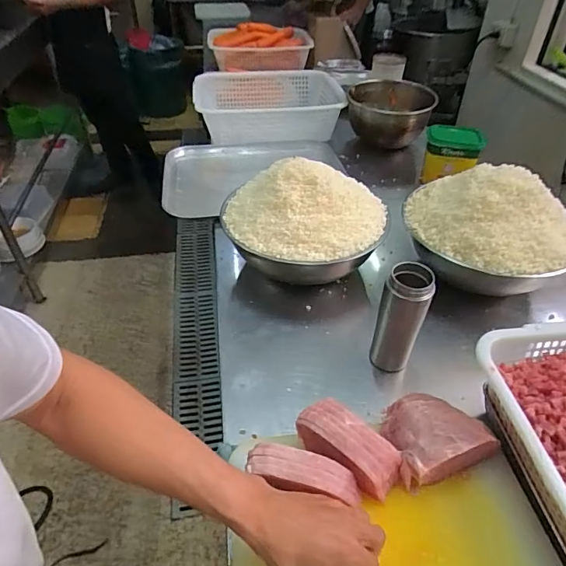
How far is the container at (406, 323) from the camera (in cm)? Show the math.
Opposite edges: (420, 262), (379, 370)
Real size ≈ 17.2 cm
Apparent size = √((420 − 379)² + (370 − 262)²) = 116 px
Focal length ≈ 440 px
Depth = focal length × real size / apparent size = 440 × 17.2 / 116 = 65.2 cm
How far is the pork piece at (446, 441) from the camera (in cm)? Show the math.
Opposite edges: (401, 481), (497, 439)
Real size ≈ 12.9 cm
Apparent size = √((497 − 401)² + (481 − 439)²) = 105 px
Depth = focal length × real size / apparent size = 440 × 12.9 / 105 = 54.1 cm
